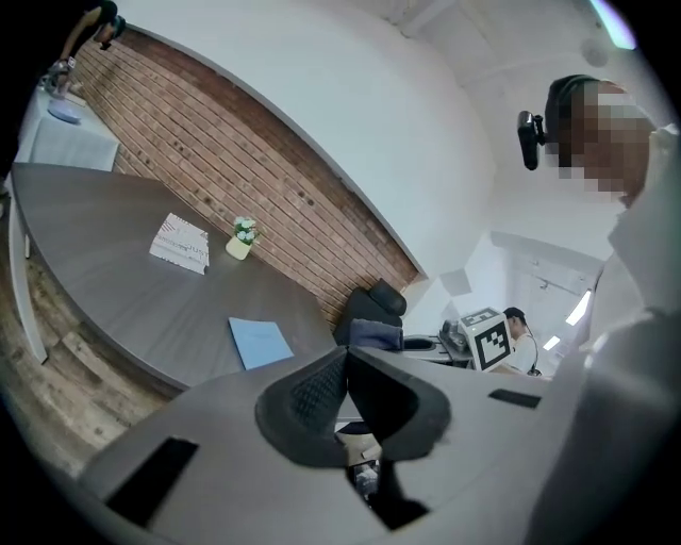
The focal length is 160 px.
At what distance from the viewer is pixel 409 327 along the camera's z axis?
4.158 ft

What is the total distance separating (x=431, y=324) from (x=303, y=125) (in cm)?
180.5

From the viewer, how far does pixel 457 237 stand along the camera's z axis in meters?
1.215

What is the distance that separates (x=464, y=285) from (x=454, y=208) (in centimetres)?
67.7

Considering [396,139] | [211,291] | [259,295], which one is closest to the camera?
[211,291]

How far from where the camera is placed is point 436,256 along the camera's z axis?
3.909 ft

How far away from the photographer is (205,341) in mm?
246

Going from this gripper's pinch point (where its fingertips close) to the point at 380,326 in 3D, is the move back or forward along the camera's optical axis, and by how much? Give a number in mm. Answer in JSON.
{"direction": "forward", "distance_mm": 114}

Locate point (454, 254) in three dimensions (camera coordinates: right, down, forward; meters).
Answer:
(0.934, -0.127, 1.193)

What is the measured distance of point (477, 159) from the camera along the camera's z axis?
3.511 feet

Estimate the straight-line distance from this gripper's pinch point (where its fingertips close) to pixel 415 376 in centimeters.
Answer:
5.4

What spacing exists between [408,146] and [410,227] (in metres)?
0.530

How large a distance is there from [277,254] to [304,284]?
26.5 centimetres

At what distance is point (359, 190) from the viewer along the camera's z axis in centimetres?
84.4

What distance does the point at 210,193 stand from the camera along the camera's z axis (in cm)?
66.4

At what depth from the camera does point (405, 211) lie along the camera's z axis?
96.6cm

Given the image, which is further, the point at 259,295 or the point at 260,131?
the point at 260,131

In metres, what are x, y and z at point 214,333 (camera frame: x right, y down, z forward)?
(-0.278, 0.137, 0.276)

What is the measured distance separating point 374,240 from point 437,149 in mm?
834

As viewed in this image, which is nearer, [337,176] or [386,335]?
[386,335]

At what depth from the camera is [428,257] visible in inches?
45.77

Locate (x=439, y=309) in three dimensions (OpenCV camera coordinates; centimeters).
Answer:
(91.9, 37.6, 138.0)

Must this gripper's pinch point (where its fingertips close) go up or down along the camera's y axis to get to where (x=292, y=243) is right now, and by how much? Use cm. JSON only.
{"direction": "up", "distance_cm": 21.4}

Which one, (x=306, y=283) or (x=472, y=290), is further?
(x=472, y=290)

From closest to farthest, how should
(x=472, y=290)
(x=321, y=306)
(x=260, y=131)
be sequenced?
1. (x=260, y=131)
2. (x=321, y=306)
3. (x=472, y=290)

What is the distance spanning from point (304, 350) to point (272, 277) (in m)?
0.460

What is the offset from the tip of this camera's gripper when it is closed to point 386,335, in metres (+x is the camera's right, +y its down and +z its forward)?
(0.053, 0.041, 0.105)
